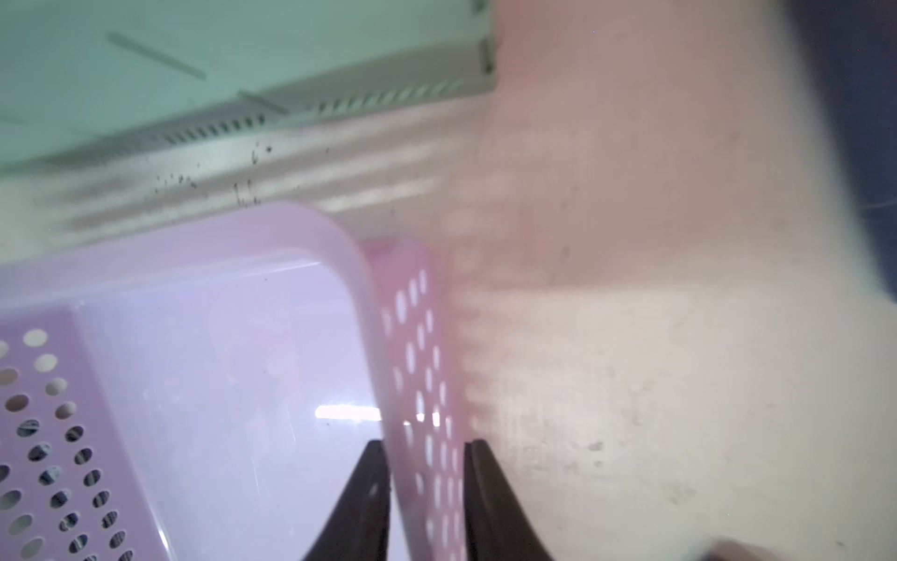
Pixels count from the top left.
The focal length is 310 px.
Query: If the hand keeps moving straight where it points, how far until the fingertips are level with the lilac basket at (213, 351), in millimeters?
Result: I'd say 72 mm.
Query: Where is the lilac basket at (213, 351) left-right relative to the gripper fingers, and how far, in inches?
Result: 4.8 in to the left, approximately.
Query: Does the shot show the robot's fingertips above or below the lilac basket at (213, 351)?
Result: The robot's fingertips appear below the lilac basket at (213, 351) in the shot.
